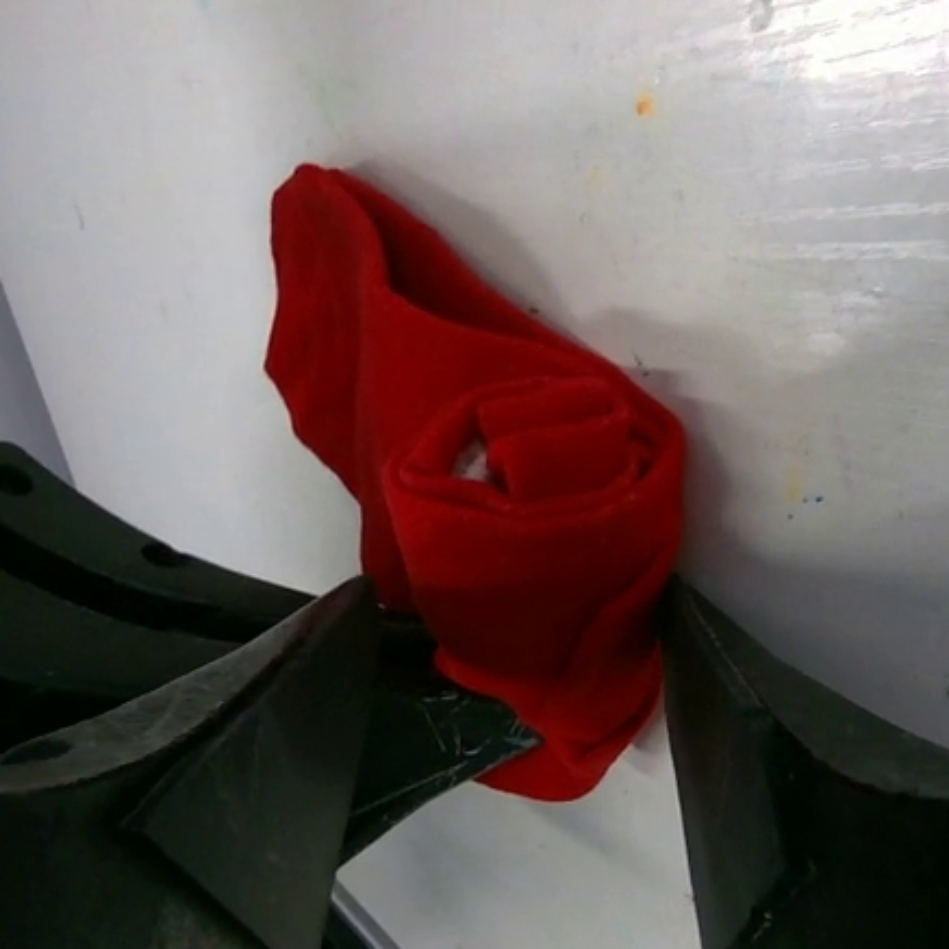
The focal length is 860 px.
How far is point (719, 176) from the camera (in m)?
0.114
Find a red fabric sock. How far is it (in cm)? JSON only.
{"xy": [533, 561], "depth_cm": 12.8}
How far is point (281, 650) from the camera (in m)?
0.108
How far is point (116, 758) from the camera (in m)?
0.073
